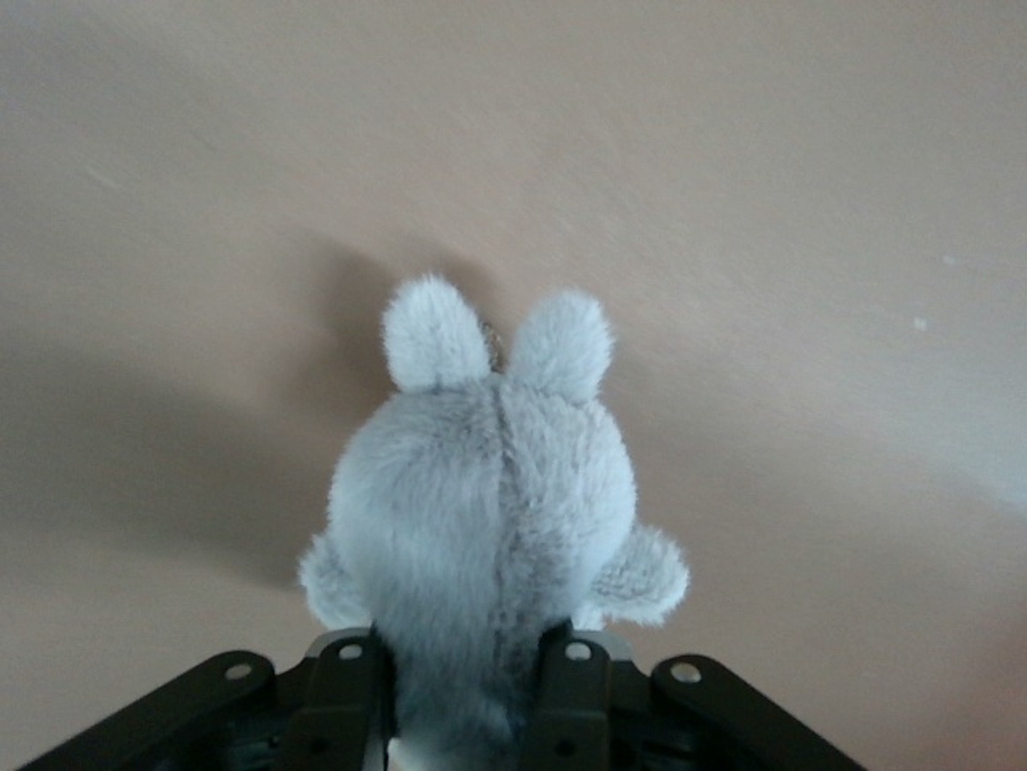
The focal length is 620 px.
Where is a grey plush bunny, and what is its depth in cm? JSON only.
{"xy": [491, 513], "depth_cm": 11.4}
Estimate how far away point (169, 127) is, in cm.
14.8
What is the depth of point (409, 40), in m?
0.156
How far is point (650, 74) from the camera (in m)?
0.174
